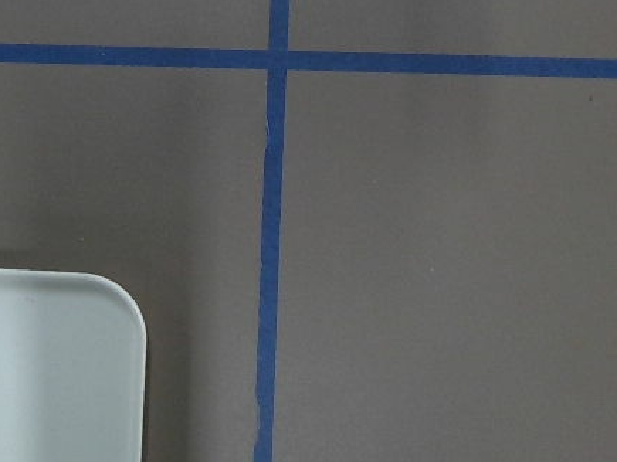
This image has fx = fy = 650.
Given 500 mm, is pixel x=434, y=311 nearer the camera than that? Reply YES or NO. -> YES.
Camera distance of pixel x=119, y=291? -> 339 mm.
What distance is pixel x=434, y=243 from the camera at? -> 353 mm.
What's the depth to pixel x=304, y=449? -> 357 mm.
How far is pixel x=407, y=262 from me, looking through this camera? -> 353 mm.
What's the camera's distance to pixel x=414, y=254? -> 353 mm.
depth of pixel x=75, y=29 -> 339 mm.
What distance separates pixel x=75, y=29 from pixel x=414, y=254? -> 217 mm.
